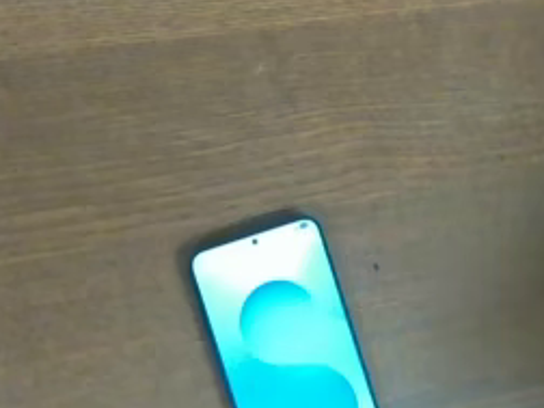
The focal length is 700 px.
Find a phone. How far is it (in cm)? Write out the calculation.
Location: (273, 301)
Opposite edges: (229, 394), (358, 352)
Size in pixels = sqrt((358 - 229)^2 + (394 - 352)^2) = 136 px
Physical size ≈ 7.4 cm
Depth = focal length * physical size / size in pixels = 700 * 7.4 / 136 = 38.1 cm
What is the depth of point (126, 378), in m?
0.36
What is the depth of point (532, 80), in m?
0.44
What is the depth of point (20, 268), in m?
0.36
